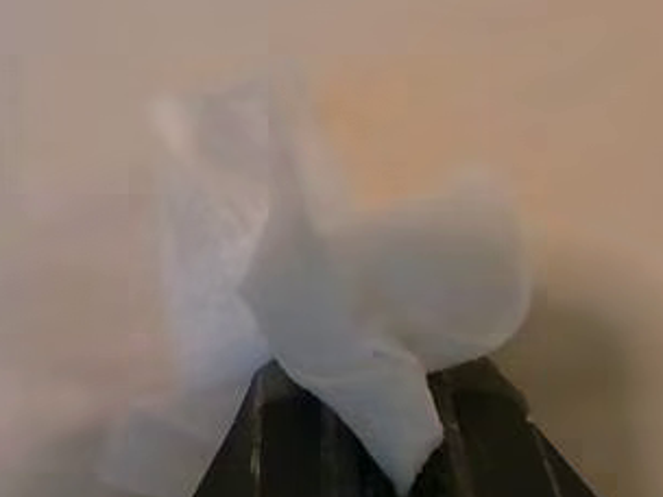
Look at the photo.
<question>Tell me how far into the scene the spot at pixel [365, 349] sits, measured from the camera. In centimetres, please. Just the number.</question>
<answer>7.4</answer>
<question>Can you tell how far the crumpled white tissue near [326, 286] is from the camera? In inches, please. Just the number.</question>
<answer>3.0</answer>
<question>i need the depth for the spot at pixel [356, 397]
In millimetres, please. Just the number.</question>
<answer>72</answer>
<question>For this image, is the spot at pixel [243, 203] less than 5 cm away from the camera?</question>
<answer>No.</answer>
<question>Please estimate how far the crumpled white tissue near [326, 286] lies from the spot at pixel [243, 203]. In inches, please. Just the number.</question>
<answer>0.7</answer>
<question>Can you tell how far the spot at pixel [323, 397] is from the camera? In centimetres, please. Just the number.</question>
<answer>7.3</answer>
